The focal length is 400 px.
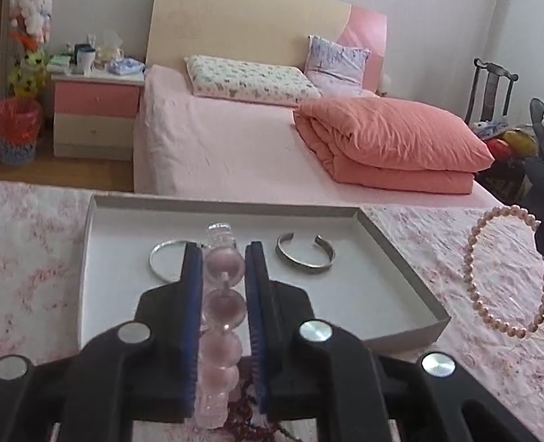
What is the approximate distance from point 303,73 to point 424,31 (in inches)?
41.52

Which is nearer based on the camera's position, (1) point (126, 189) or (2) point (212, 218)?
(2) point (212, 218)

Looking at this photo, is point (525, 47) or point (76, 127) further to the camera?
point (525, 47)

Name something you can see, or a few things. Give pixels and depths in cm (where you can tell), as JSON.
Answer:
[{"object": "pearl bracelet", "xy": [505, 274]}, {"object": "white tray", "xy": [377, 294], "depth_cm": 42.6}, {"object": "pink bead bracelet", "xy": [223, 320]}]

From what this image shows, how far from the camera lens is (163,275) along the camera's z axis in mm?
370

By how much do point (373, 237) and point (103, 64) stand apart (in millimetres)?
1842

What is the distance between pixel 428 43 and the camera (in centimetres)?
258.8

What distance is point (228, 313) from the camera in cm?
11.6

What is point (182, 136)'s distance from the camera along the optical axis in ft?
4.555

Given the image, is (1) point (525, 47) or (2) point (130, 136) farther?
(1) point (525, 47)

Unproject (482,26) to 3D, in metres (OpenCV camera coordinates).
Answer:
(1.758, -1.469, 2.663)

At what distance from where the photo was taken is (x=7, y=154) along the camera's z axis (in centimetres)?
165.2

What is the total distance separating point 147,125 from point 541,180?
6.603 ft

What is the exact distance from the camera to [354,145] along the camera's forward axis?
1.291m

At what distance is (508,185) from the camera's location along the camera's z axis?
235.8cm

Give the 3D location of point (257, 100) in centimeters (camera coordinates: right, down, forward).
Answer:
(-6.6, -57.7, 187.2)

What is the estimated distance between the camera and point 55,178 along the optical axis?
1.728 metres

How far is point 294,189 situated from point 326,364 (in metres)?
1.203
